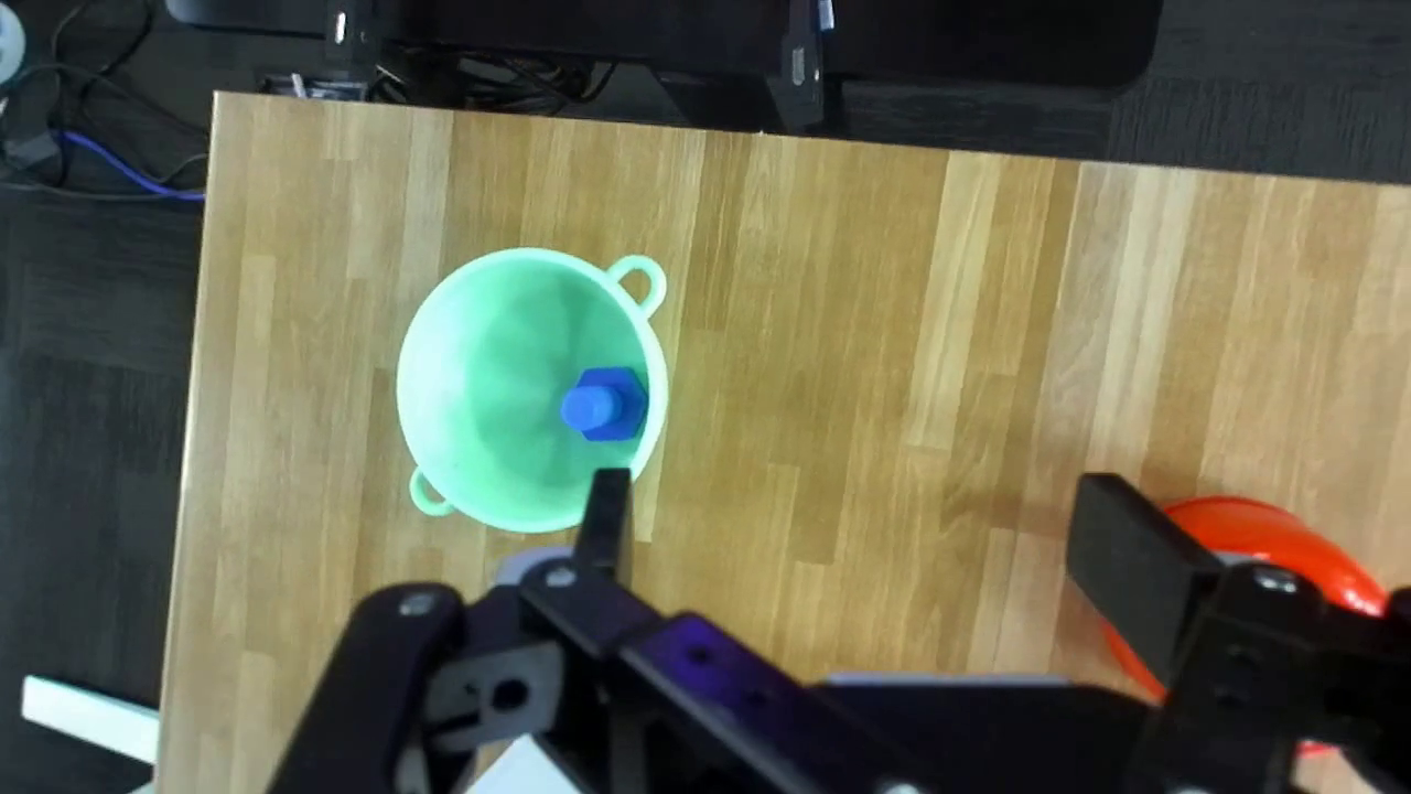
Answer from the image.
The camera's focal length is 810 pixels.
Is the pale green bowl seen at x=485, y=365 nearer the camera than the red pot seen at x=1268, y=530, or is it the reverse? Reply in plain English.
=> The red pot, I think.
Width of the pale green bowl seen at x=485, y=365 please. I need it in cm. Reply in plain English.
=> Probably around 15.9 cm.
